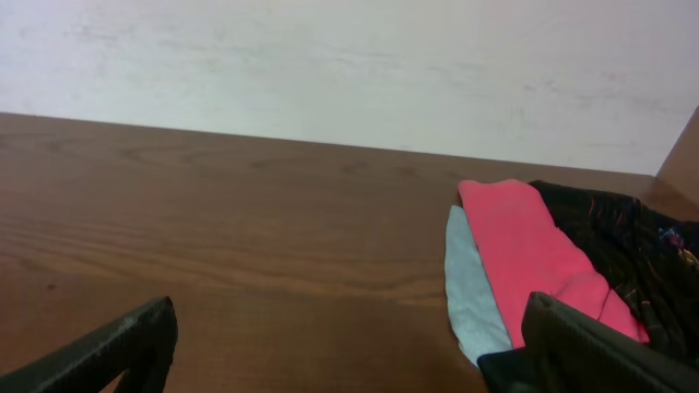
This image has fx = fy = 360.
Aligning the TCP with the fabric seen at <532, 260> requires a shift to the right.
The forward distance from the fingertips along the approach axis to the fabric seen at <532, 260> is 0.23 m.
